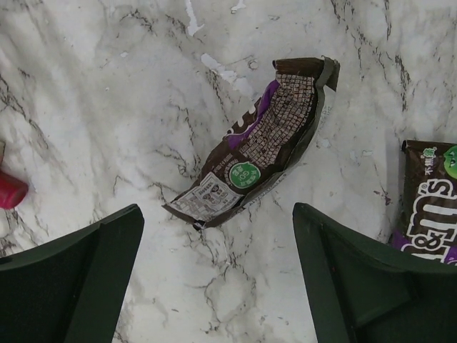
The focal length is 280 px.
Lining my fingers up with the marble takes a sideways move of 5.8 cm to the left.
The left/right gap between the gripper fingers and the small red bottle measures 14.3 cm to the left.
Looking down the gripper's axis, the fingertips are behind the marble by 6.6 cm.
